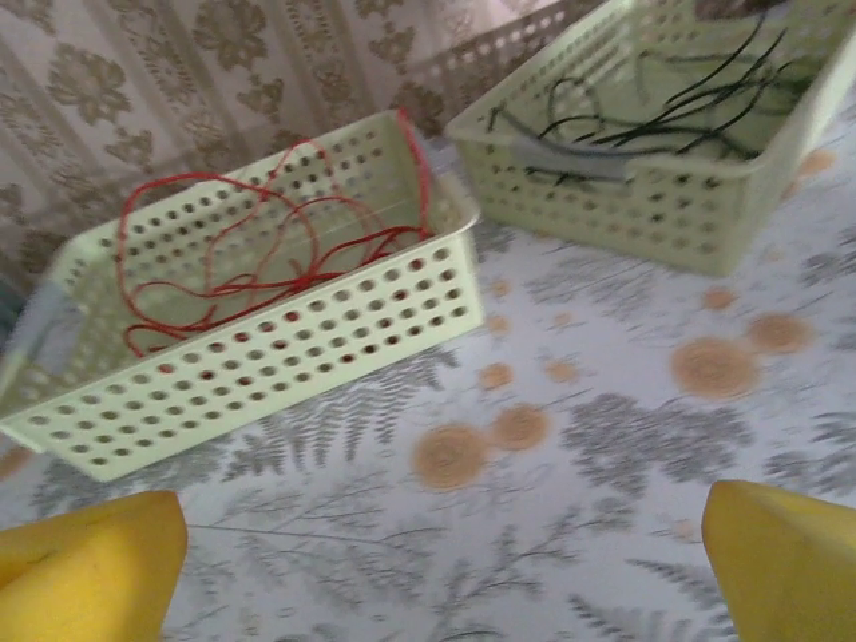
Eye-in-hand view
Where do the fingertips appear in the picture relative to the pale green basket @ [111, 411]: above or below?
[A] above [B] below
[B]
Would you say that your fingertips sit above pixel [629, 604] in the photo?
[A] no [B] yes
[B]
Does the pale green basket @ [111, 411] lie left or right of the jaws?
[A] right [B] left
[B]
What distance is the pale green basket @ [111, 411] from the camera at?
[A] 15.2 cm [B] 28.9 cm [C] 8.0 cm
[B]
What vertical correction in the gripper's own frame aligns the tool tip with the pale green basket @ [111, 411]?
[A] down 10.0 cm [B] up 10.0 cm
[A]
